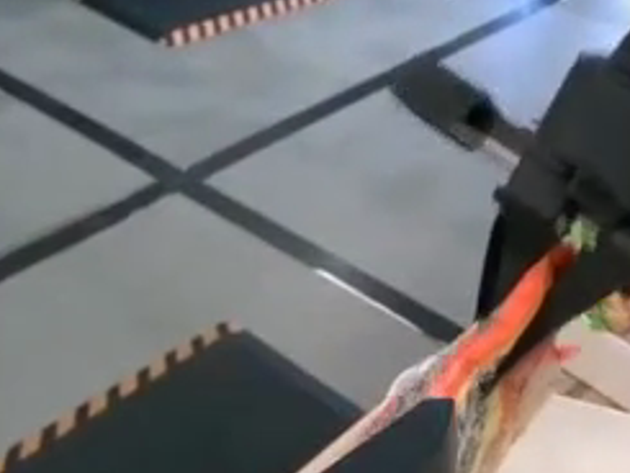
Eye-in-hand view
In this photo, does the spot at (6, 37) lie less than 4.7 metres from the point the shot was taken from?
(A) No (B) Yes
(B) Yes

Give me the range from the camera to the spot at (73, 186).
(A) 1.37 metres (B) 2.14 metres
(B) 2.14 metres

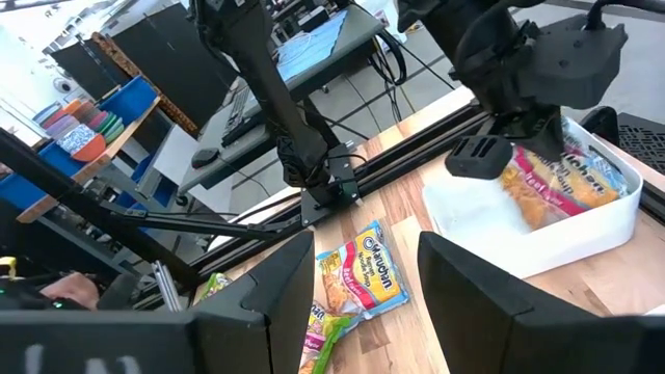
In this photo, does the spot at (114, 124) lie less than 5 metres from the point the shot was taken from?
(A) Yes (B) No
(A) Yes

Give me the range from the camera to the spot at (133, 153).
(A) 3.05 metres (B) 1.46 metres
(A) 3.05 metres

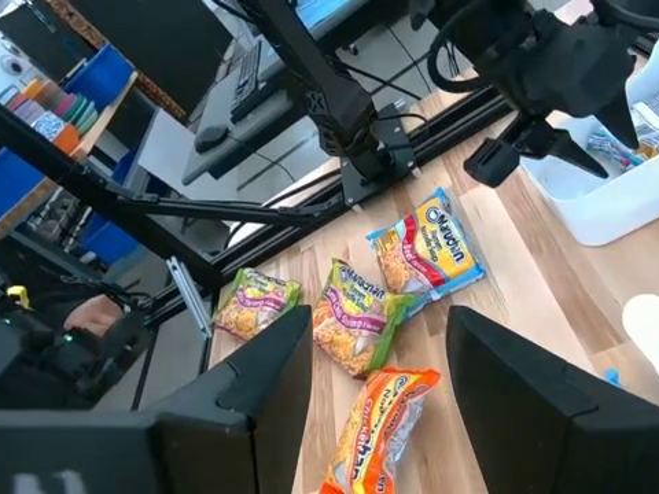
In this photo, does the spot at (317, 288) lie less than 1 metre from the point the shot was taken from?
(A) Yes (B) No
(A) Yes

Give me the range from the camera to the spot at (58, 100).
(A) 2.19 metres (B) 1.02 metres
(A) 2.19 metres

